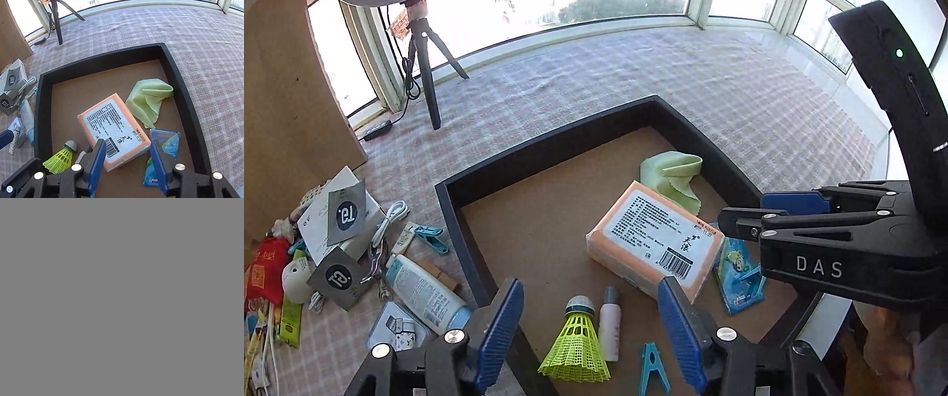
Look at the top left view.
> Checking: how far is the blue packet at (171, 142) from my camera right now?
21.9cm
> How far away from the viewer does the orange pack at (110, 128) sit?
20.6cm
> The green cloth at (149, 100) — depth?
25.2cm
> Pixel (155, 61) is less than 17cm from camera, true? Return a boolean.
False
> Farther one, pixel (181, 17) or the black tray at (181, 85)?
Pixel (181, 17)
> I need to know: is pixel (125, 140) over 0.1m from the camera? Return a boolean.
True
